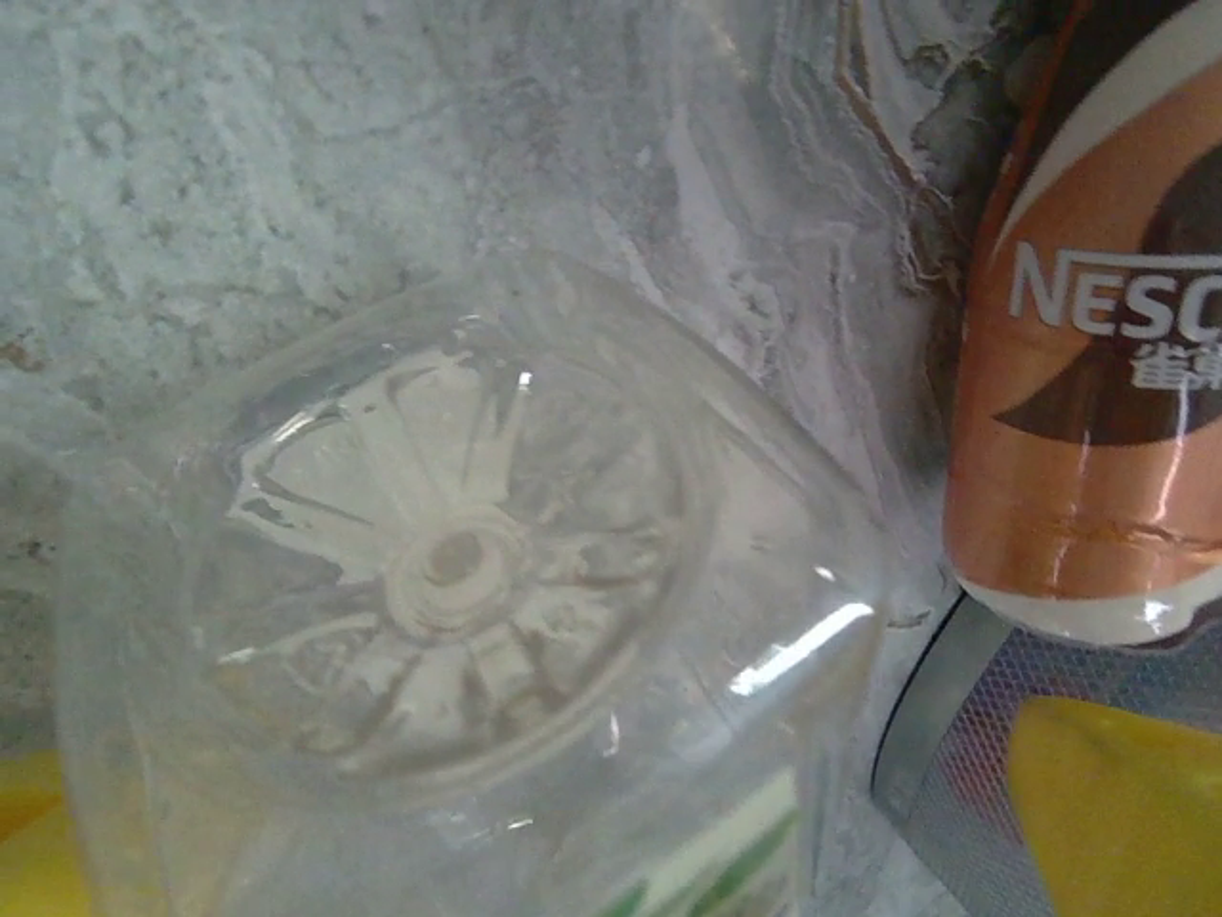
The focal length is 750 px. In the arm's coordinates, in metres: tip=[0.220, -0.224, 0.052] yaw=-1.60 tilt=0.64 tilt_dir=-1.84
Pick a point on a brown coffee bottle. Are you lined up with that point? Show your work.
Brown coffee bottle: at (1098, 344)
Spot straight below the gripper: (495, 580)
Error right in the image ≈ 0.090 m
Error up in the image ≈ 0.031 m
Image right, in the arm's axes = (cos(yaw), sin(yaw)) = (cos(-1.60), sin(-1.60)) = (-0.029, -1.000)
Image up, in the arm's axes = (-sin(yaw), cos(yaw)) = (1.000, -0.029)
Move = error right × image right + error up × image up = 0.090 × (-0.029, -1.000) + 0.031 × (1.000, -0.029) = (0.028, -0.091) m
Goal = tip + move = (0.220, -0.224) + (0.028, -0.091) = (0.248, -0.315) m
Length of the move = √(0.028² + (-0.091)²) = 0.095 m
Lined up (within 0.02 m)? 0.095 ≥ 0.02, so no
